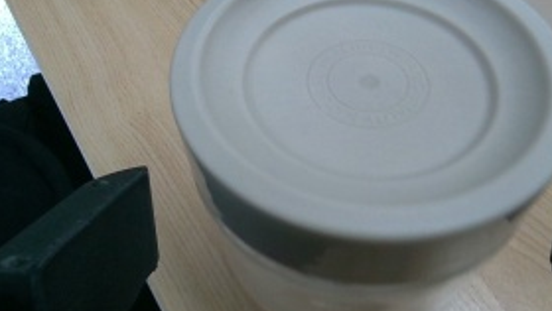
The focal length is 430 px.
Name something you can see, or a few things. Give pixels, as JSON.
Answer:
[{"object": "grey lid", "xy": [371, 109]}]

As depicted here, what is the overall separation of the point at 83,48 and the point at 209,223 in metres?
0.124

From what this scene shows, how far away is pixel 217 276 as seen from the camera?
149mm

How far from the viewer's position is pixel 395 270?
2.73 inches

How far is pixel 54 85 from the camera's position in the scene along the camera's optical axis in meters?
0.210

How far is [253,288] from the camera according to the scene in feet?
0.462

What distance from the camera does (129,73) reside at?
0.693 ft

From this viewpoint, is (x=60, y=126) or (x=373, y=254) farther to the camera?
(x=60, y=126)

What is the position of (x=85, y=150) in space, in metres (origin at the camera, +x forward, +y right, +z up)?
(0.186, -0.078, 0.002)

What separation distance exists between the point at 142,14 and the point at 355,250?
0.211 meters

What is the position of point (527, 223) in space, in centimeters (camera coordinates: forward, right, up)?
(15.0, 9.3, -2.5)

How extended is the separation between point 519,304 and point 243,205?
4.51 inches

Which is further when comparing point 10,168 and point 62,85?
point 10,168

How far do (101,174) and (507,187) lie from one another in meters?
0.155

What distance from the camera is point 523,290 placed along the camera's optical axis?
136 mm

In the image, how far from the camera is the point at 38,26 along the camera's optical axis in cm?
23.7

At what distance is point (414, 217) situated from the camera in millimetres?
63

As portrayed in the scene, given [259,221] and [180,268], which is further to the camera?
[180,268]
